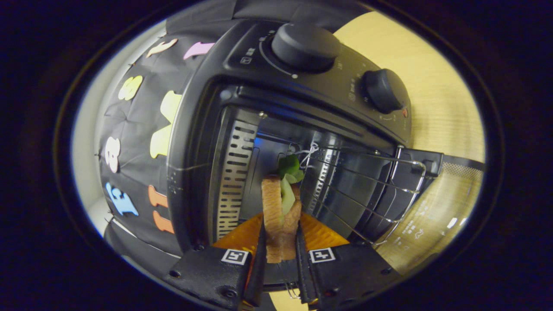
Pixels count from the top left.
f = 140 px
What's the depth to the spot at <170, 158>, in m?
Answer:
It's roughly 0.063 meters from the lens.
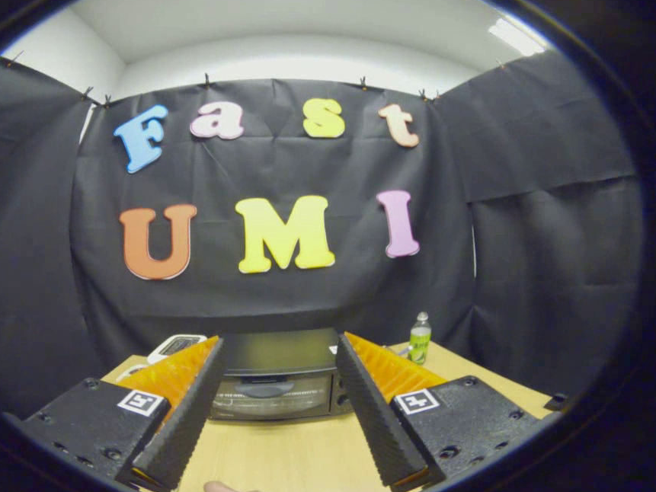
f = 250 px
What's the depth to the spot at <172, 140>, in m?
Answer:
It's roughly 0.737 meters from the lens.
